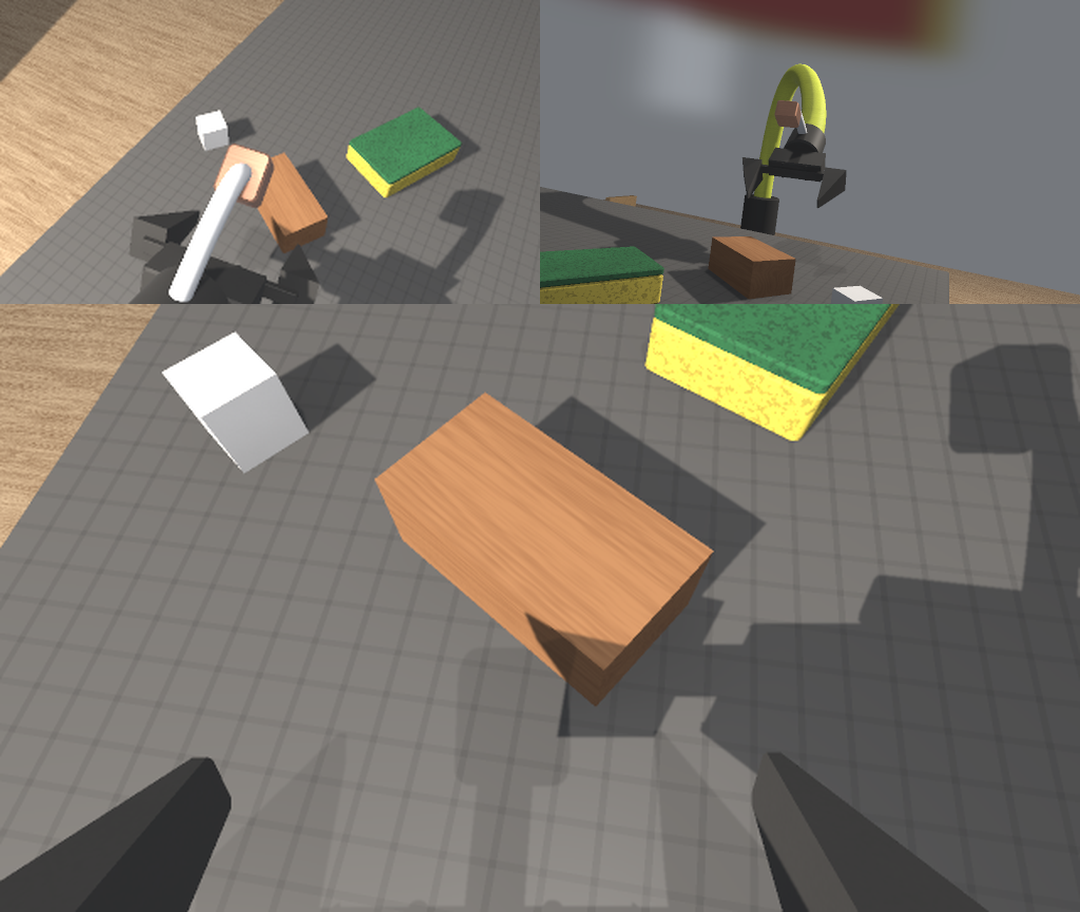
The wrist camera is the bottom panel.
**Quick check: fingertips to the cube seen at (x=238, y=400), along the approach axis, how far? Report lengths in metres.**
~0.151 m

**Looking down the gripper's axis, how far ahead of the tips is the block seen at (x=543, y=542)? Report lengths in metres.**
~0.088 m

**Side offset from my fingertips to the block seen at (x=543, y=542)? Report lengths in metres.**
right: 0.010 m

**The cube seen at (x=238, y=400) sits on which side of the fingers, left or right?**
left

